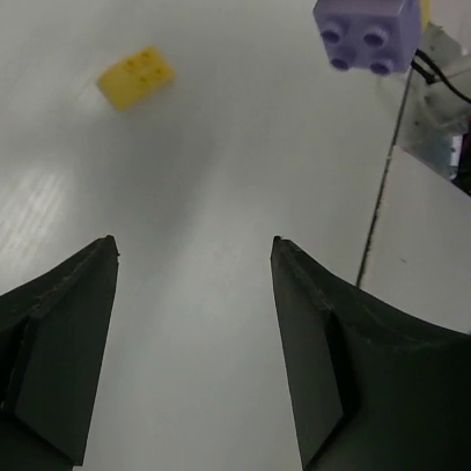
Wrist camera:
In the real world, how long is the yellow brick @ (127, 82)?
Maybe 5.9 centimetres.
Which is the far one, the yellow brick @ (127, 82) or the small purple brick @ (366, 13)?
My answer is the yellow brick.
Give me the width of the yellow brick @ (127, 82), please.
Around 3.3 centimetres, I'd say.
